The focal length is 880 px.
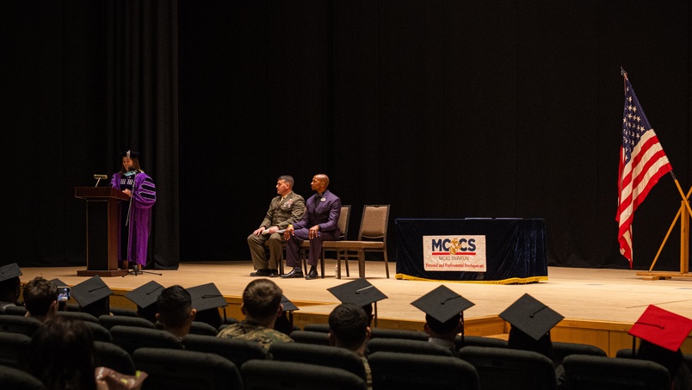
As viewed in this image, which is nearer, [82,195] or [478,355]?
[478,355]

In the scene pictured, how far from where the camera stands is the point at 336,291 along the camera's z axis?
4079 mm

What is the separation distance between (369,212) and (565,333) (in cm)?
482

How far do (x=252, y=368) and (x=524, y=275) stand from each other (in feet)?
20.0

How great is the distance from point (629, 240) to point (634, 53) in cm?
234

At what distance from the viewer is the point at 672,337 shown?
2697 mm

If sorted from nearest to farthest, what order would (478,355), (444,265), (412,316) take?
(478,355) < (412,316) < (444,265)

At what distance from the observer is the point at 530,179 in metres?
10.8

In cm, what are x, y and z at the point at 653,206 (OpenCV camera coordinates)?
(351, 13, 993)

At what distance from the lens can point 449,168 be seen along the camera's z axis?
11.5 metres

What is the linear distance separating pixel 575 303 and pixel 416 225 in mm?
2895

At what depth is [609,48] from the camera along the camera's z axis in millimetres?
10186

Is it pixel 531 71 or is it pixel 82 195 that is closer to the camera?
pixel 82 195

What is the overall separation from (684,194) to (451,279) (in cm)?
325

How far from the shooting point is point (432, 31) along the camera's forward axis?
11.5 metres

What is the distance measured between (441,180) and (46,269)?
197 inches

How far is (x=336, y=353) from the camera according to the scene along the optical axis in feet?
8.00

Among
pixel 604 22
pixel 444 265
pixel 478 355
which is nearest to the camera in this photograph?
pixel 478 355

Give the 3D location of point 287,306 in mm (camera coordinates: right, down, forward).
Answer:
(-290, 551, 4359)

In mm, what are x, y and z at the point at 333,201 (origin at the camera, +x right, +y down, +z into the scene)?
(-127, 62, 9020)

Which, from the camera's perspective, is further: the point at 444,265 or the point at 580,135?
the point at 580,135

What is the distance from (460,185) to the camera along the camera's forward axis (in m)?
11.4

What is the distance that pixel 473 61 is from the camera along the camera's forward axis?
11.2 meters
